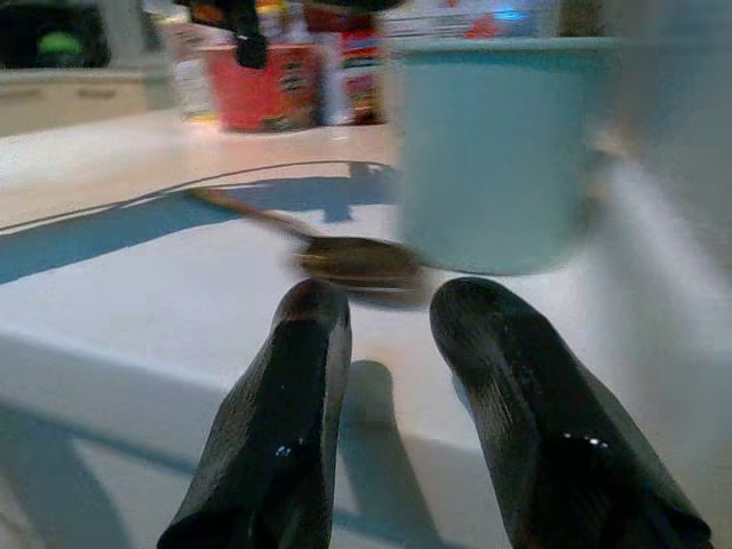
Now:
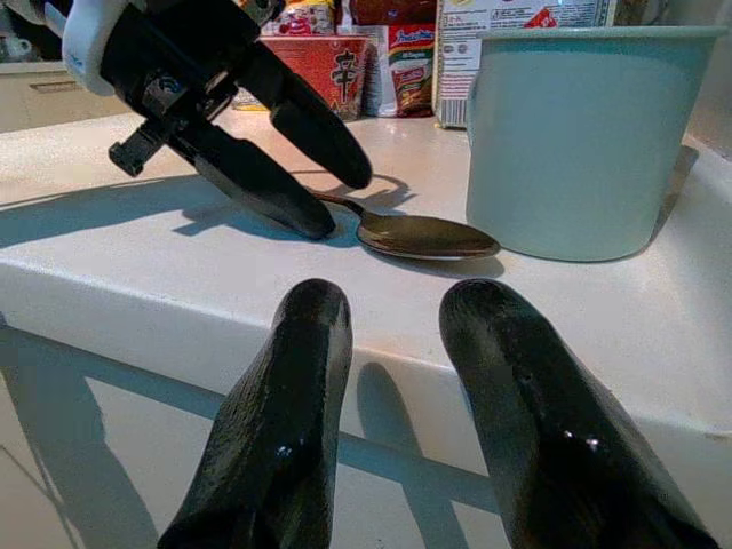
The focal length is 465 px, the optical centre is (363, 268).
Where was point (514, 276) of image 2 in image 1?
hidden
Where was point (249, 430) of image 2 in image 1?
on the gripper
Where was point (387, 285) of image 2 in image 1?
hidden
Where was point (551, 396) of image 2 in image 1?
on the gripper
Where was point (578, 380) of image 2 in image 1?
on the gripper
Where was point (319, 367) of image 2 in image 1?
on the gripper
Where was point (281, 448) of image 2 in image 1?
on the gripper
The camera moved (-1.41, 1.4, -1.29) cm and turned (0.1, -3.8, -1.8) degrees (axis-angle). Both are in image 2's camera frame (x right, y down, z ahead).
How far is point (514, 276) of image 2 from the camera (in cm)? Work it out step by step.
Match in image 1: hidden, so can't triangulate
Depth ≈ 16.7 cm
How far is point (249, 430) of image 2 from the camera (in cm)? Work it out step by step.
Match in image 1: it moves with the camera, so can't triangulate
Depth ≈ 6.0 cm
